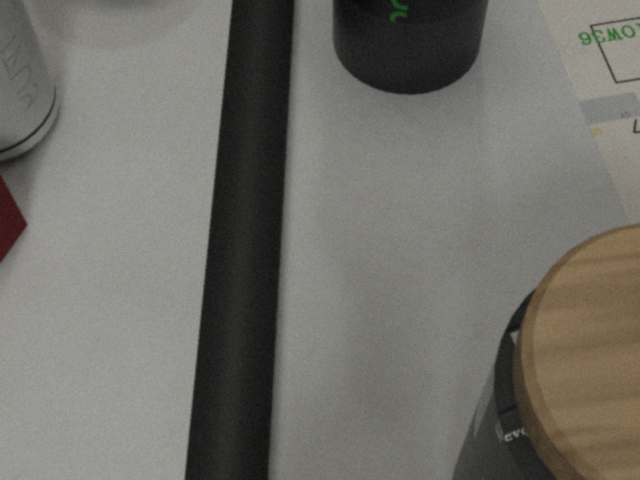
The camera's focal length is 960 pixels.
1. The spot at (569, 297) is how far from the camera?
Around 7.7 in
2. The spot at (572, 386) is how far from the camera?
Around 7.3 in
3. The spot at (383, 304) is how far from the camera?
Around 13.0 in
4. The spot at (559, 442) is how far from the camera?
Around 7.1 in
5. The spot at (478, 411) is how far from the camera?
Around 9.2 in
6. The spot at (444, 74) is how far from the camera?
Around 14.5 in
7. Estimate the distance from the camera to the spot at (468, 382).
Around 12.4 in
